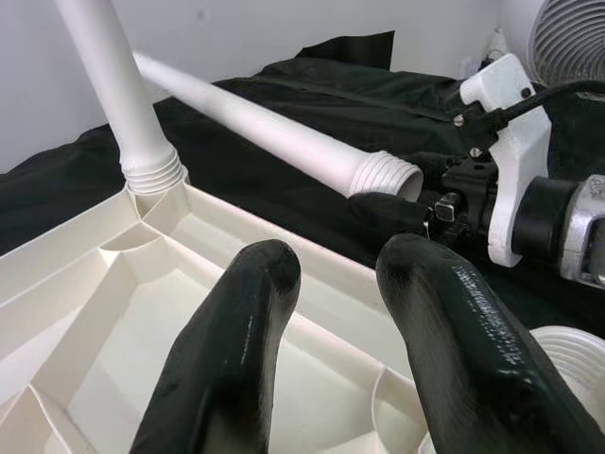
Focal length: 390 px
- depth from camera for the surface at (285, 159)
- Roughly 34.4 cm from the viewpoint.
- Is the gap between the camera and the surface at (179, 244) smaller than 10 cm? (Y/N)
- N.
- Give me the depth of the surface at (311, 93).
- 55.1 cm or so.
